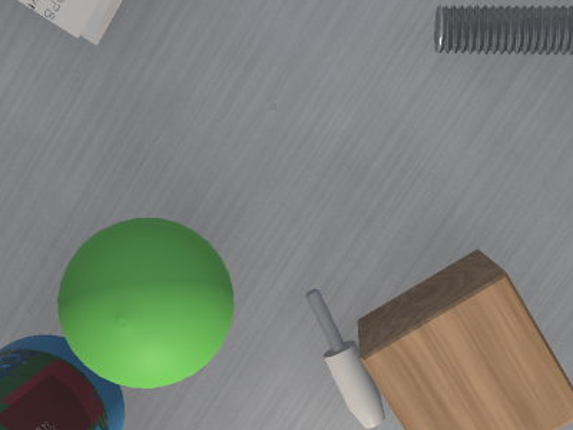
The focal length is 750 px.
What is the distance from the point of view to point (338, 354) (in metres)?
0.200

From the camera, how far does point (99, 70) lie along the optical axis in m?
0.208

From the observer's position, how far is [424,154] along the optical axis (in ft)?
0.665

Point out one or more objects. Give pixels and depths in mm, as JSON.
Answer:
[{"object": "plug", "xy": [348, 369], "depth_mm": 200}, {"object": "block", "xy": [466, 369], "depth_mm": 168}, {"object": "ball", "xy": [145, 303], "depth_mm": 170}]

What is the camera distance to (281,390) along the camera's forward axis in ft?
0.697

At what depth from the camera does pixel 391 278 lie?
20.7 centimetres

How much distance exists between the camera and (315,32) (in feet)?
0.663

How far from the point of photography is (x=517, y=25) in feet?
0.599
